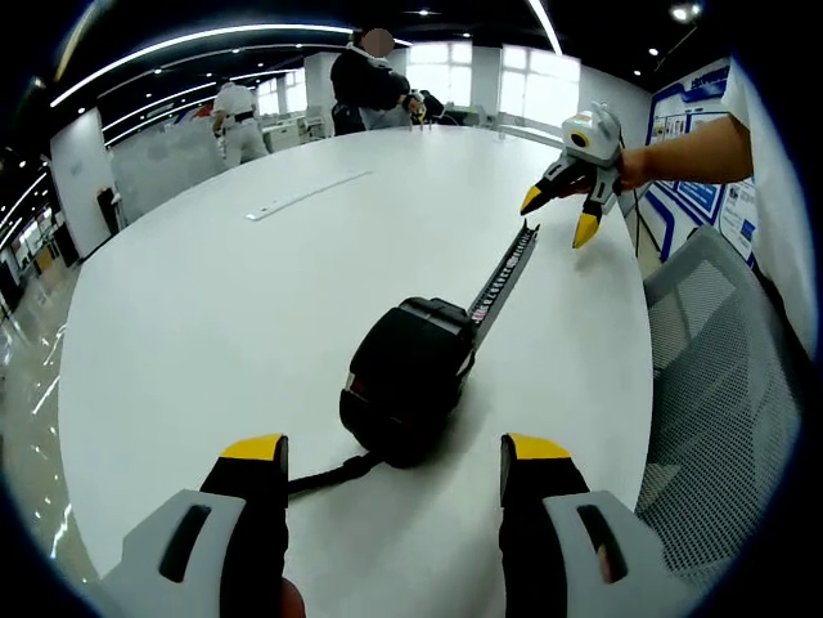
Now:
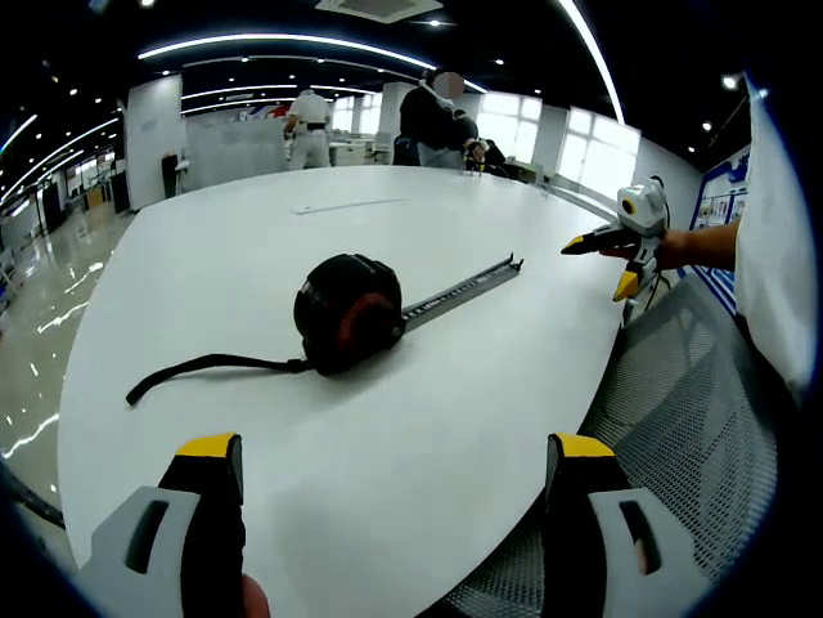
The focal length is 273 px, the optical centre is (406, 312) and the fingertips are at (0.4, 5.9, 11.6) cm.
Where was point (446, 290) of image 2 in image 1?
[483, 288]
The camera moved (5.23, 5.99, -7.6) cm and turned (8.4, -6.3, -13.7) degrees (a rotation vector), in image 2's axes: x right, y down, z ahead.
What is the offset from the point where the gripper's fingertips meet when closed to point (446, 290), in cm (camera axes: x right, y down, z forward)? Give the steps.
Same point in image 1: (483, 288)
Lens distortion: small
Without the rotation = (483, 288) rotated by (-8.4, 6.3, 13.7) degrees = (515, 351)
Shift in x = 515 − 446 = 69 px
Pixels from centre = 515 − 406 = 109 px
Depth = (focal length × move right − pixels from centre × move ahead) ÷ shift = (273 × 5.23 − 109 × (-7.6)) ÷ 69 = (1427.79 − (-828.4)) ÷ 69 = 2256.19 ÷ 69 = 32.7 cm
Right of the camera ≈ 5.0 cm
Down from the camera ≈ -2.7 cm
Offset = (right, down, depth) − fingertips = (5.0, -2.7, 32.7) − (0.4, 5.9, 11.6) = (4.6, -8.6, 21.1) cm
Between the fingers? no
